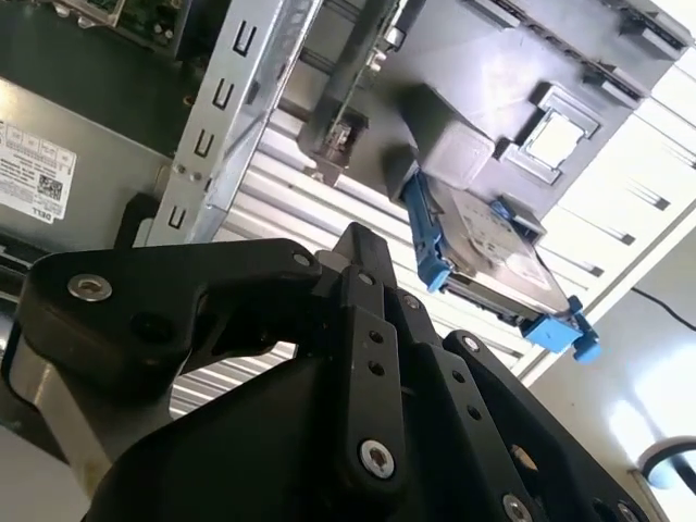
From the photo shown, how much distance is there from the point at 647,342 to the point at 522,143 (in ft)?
4.482

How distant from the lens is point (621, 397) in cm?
162.9

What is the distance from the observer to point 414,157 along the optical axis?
12.31 inches

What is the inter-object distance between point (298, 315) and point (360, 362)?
3.5 centimetres

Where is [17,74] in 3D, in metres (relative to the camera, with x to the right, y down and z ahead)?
(-0.144, -0.081, 0.186)

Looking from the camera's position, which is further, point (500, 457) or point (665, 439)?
point (665, 439)

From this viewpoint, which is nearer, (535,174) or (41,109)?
(41,109)

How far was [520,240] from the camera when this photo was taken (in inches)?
12.53

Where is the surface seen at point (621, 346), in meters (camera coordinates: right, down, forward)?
(0.904, 0.284, 1.405)

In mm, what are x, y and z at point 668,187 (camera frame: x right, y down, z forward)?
(277, -63, 368)

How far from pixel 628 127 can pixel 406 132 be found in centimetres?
17.9

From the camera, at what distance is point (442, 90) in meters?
0.319

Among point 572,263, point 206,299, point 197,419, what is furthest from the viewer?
point 572,263

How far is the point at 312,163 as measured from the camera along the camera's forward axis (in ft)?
1.168

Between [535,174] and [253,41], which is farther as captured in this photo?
[535,174]

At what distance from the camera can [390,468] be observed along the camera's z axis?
62mm

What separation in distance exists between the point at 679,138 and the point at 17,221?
46.1cm

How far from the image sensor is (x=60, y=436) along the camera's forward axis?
68 mm

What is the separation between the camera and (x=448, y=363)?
94 millimetres

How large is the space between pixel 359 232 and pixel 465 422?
0.287ft

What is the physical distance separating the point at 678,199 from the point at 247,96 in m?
0.386

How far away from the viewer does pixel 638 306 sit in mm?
1269

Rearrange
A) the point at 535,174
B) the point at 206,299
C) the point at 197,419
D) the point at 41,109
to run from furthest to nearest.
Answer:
the point at 535,174
the point at 41,109
the point at 206,299
the point at 197,419
